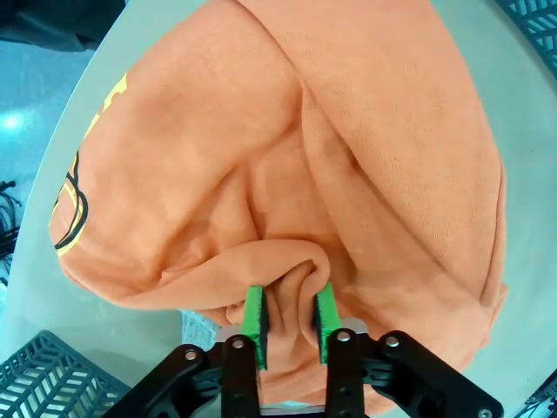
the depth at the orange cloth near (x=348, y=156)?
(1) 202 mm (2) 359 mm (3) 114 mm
3
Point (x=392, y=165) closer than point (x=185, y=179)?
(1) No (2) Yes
2
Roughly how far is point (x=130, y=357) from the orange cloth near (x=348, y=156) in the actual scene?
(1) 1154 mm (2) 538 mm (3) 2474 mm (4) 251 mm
4
